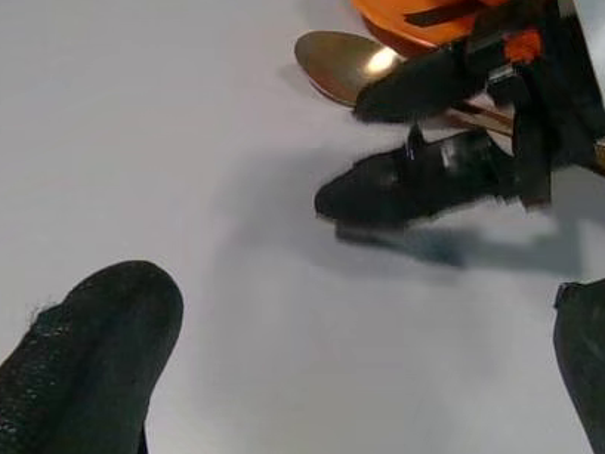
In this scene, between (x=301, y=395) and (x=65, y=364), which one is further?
(x=301, y=395)

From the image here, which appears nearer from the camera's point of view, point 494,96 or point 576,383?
point 576,383

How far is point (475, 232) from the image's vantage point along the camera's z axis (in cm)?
24.5

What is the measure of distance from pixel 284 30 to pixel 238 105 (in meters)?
0.073

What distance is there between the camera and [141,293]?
8.8 centimetres

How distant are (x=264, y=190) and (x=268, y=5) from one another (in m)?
0.165

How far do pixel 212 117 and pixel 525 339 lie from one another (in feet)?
0.631

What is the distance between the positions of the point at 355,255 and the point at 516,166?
7.4 cm

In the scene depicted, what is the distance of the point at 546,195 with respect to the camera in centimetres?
20.2

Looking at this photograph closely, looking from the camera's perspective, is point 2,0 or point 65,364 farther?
point 2,0

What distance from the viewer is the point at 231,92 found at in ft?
1.090

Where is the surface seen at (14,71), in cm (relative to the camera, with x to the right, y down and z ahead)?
(-17.7, -9.5, 37.7)

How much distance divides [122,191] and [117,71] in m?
0.103

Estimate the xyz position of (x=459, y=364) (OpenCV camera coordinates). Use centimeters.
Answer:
(5.5, 4.8, 21.0)

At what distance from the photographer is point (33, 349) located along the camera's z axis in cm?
7.2

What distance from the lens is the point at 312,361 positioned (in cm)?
21.8

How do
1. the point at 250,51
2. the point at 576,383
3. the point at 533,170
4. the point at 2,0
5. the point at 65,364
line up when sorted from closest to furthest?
1. the point at 65,364
2. the point at 576,383
3. the point at 533,170
4. the point at 250,51
5. the point at 2,0

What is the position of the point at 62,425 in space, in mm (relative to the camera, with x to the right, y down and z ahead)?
(-25, 21, 63)

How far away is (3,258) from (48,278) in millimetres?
28

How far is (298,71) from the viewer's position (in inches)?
13.26

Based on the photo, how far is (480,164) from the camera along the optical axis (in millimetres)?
213

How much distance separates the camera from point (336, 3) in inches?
14.92

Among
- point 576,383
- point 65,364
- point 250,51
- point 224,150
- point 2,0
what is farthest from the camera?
point 2,0
